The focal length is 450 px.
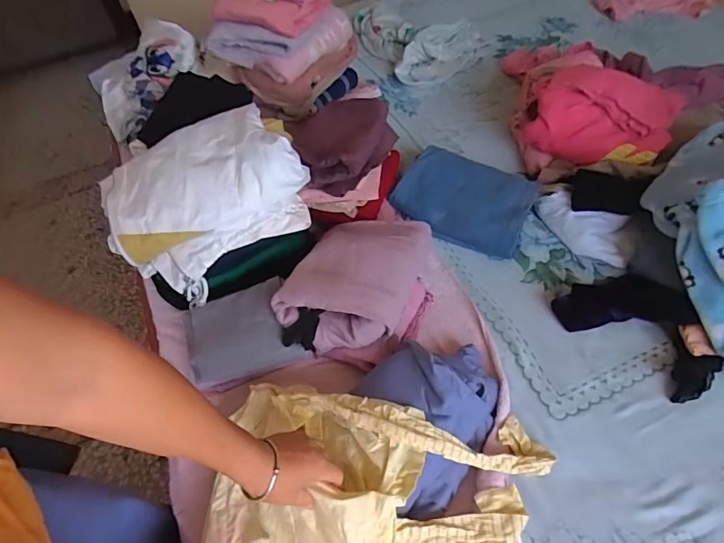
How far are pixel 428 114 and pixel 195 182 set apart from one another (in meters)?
0.72

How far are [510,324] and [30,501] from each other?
0.70 metres

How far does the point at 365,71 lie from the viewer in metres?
1.40

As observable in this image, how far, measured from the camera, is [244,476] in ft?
1.39

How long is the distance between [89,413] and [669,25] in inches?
71.04

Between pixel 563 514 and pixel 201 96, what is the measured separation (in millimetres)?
1055

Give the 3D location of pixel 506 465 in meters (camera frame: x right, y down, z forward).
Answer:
(0.195, 0.263, 0.602)

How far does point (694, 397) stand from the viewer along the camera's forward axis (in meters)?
0.69

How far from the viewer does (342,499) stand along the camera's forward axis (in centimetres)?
49.0

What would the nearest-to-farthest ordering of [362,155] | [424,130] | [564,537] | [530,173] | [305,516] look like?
[305,516] → [564,537] → [362,155] → [530,173] → [424,130]

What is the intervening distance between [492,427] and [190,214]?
581 mm

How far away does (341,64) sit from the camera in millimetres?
1175

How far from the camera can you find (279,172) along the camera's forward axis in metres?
0.76

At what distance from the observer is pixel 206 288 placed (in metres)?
0.79

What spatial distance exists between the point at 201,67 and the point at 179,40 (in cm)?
11.1

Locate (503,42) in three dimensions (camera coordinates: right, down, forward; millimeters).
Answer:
(420, -681, 1372)

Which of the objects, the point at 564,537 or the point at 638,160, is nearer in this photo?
the point at 564,537

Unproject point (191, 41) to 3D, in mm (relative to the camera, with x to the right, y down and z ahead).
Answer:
(-471, -632, 1240)

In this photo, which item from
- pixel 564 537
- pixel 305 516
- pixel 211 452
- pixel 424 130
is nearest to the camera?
pixel 211 452

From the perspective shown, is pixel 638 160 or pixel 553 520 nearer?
pixel 553 520

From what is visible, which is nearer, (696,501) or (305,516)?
(305,516)

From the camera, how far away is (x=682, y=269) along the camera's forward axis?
29.54 inches

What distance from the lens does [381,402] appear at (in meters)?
0.60
